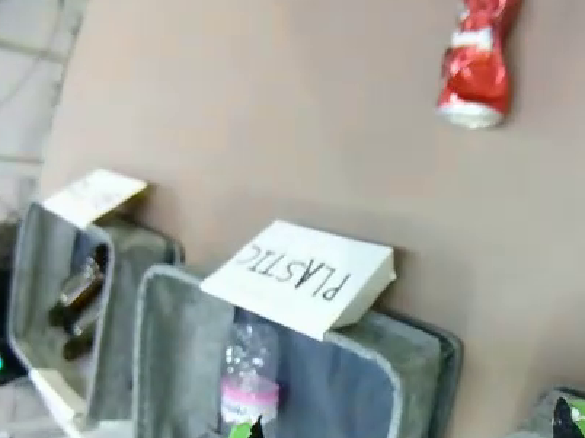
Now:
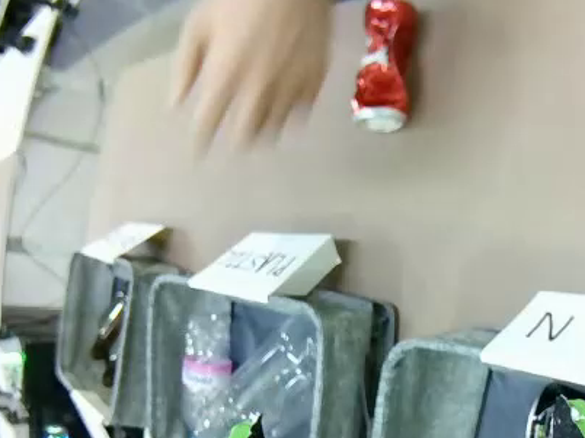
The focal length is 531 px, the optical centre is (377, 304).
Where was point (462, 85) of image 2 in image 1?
[580, 89]
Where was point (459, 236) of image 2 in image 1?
[556, 277]
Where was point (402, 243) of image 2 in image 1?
[477, 267]
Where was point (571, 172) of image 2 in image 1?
out of view
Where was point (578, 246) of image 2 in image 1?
out of view
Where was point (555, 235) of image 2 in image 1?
out of view
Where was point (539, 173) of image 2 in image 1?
out of view
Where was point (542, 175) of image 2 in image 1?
out of view
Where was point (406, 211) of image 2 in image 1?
[487, 229]
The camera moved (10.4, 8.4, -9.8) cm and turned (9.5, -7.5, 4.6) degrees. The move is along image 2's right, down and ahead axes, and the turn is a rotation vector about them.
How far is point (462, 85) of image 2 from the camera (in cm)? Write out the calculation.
In image 1: (580, 89)
Lens distortion: too large to triangulate
Depth by eye ≈ 43.6 cm
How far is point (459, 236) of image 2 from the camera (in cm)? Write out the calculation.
In image 1: (556, 277)
Lens distortion: too large to triangulate
Depth by eye ≈ 43.5 cm
